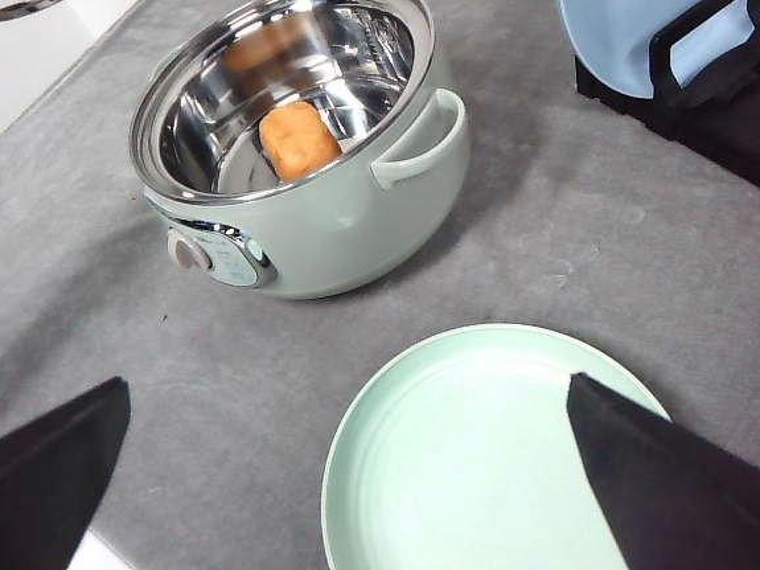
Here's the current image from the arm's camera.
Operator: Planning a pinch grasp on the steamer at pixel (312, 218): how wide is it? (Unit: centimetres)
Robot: 22.0 centimeters
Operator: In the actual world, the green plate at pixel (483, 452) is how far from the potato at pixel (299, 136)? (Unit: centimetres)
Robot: 25.1 centimeters
